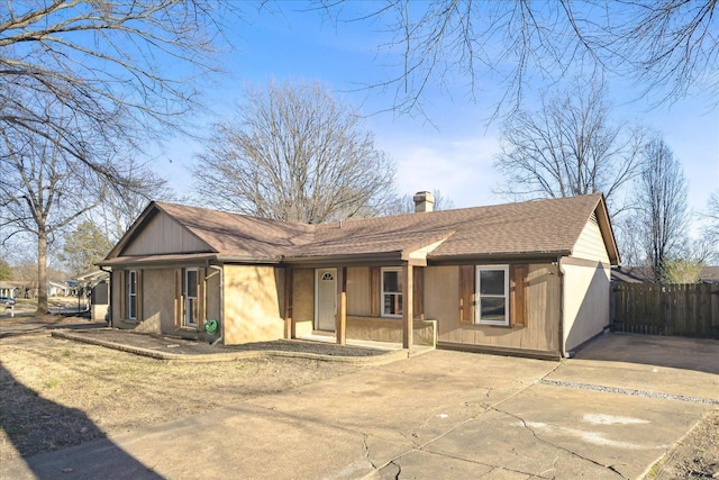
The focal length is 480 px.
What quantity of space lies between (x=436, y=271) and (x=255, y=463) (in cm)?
880

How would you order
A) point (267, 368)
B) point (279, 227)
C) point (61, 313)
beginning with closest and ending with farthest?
point (267, 368) < point (279, 227) < point (61, 313)

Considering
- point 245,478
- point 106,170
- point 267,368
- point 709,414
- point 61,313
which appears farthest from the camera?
point 61,313

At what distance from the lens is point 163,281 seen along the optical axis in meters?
16.2

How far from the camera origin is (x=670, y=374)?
945cm

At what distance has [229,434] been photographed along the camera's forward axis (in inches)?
234

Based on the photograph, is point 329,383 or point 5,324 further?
point 5,324

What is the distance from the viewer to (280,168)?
101 ft

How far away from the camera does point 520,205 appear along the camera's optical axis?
1547 centimetres

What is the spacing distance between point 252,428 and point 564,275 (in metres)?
8.07

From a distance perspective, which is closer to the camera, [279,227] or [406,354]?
[406,354]

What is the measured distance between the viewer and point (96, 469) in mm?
4879

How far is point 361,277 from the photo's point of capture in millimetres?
14602

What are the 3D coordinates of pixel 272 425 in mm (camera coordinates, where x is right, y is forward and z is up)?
(-1141, 6312, -2430)

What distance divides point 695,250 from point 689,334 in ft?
70.5

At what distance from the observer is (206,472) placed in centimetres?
480

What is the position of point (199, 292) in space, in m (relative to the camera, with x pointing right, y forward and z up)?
(-4.78, 14.38, -1.58)

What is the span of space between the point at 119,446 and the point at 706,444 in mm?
6687

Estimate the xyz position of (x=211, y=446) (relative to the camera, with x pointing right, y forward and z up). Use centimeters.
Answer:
(-169, 551, -237)

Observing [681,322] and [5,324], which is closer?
[681,322]

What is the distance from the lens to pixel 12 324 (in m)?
21.7

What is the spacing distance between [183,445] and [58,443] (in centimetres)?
156

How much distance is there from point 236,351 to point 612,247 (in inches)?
509
